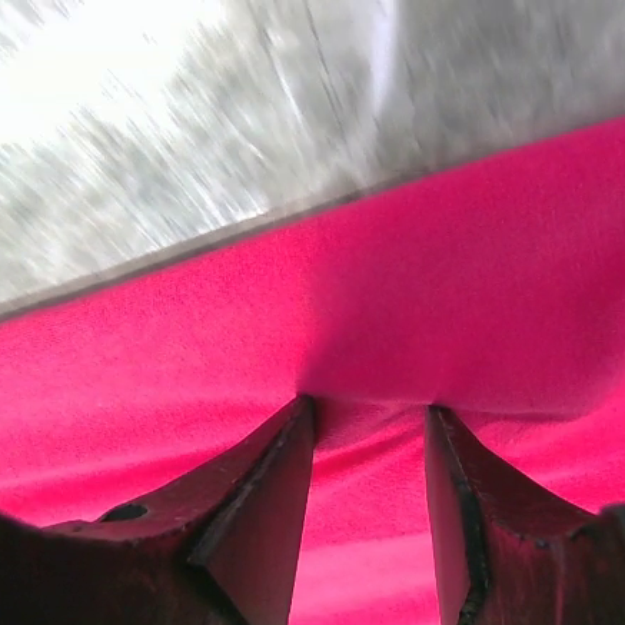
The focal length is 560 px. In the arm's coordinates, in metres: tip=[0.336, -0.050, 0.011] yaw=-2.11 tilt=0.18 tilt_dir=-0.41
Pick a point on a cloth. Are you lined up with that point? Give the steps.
Cloth: pixel (491, 286)
Spot straight below the gripper: (367, 406)
Error right in the picture ≈ 0.028 m
Error up in the picture ≈ 0.039 m
Picture right, in the arm's axes = (cos(yaw), sin(yaw)) = (cos(-2.11), sin(-2.11)) = (-0.513, -0.858)
Picture up, in the arm's axes = (-sin(yaw), cos(yaw)) = (0.858, -0.513)
Move = error right × picture right + error up × picture up = 0.028 × (-0.513, -0.858) + 0.039 × (0.858, -0.513) = (0.019, -0.044) m
New position = tip + move = (0.336, -0.050) + (0.019, -0.044) = (0.355, -0.094) m
Distance to move = √(0.019² + (-0.044)²) = 0.048 m
Lined up (within 0.02 m)? 0.048 ≥ 0.02, so no
